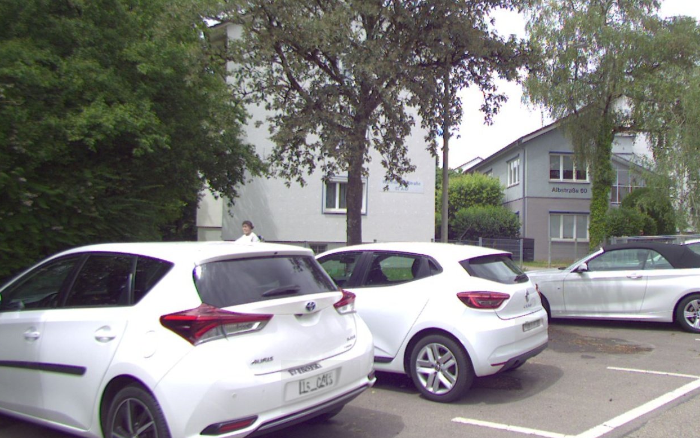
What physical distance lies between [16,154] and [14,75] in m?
1.99

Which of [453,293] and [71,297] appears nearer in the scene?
[71,297]

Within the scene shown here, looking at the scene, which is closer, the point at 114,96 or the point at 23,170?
the point at 23,170

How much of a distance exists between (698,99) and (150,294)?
23958 mm

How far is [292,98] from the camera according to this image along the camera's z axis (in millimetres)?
8787

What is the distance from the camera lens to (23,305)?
4.65m

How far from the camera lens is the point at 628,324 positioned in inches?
355

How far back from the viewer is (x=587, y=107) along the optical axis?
2405cm

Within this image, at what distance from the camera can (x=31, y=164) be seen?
11.1 m

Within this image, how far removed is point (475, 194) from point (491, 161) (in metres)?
6.05

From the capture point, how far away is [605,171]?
24182 millimetres

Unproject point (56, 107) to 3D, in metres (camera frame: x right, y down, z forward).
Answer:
(-5.61, -2.06, 11.34)

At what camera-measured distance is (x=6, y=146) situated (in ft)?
39.0

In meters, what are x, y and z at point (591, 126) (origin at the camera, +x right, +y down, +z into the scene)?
(10.96, -4.04, 24.52)

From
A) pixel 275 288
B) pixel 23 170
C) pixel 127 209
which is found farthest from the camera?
pixel 127 209

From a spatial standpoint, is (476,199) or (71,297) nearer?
(71,297)

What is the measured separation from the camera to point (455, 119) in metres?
9.31

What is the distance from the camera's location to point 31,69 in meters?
10.5

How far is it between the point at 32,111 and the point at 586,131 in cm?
2246

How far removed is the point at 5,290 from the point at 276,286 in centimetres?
265

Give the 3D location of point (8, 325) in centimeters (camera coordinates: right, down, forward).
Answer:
(-257, 78, 448)

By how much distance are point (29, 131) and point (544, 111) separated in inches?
787

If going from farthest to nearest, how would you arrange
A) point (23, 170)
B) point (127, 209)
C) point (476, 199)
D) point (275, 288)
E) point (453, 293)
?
1. point (476, 199)
2. point (127, 209)
3. point (23, 170)
4. point (453, 293)
5. point (275, 288)
